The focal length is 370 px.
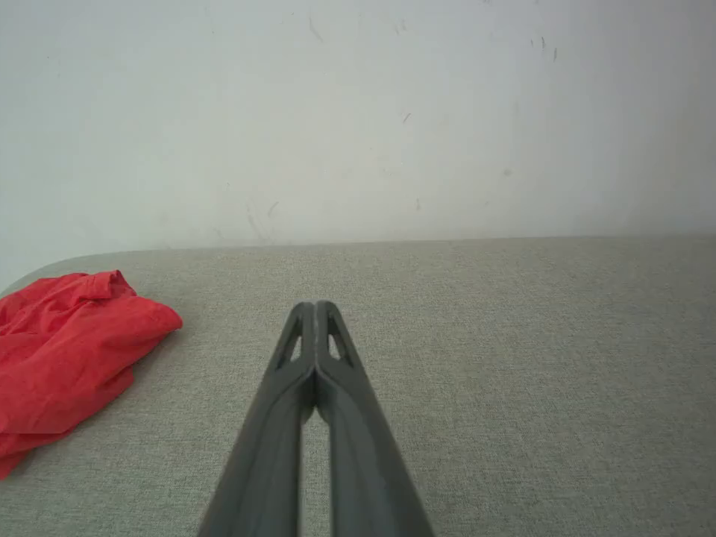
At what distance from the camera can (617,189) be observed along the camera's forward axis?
0.582 m

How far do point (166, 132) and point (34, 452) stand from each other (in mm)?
418

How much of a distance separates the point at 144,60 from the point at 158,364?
15.59 inches

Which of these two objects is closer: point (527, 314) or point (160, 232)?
point (527, 314)

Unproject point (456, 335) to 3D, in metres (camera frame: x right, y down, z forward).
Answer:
(0.078, 0.054, 0.307)

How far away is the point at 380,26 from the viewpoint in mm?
438

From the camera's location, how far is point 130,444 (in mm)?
227

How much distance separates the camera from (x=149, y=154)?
50.9 centimetres

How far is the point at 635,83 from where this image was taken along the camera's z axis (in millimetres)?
492

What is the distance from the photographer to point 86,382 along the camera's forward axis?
0.229 meters

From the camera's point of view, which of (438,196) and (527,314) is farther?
(438,196)

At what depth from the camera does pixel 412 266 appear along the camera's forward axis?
40.4cm

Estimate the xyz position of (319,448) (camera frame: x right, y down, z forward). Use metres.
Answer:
(-0.024, 0.109, 0.224)

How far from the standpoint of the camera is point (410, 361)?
0.929 feet

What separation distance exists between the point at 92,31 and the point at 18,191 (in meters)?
0.291

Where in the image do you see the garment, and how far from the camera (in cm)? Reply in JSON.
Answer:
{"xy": [24, 373], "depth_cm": 21.6}

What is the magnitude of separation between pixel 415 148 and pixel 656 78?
322mm

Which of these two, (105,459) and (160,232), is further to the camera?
(160,232)
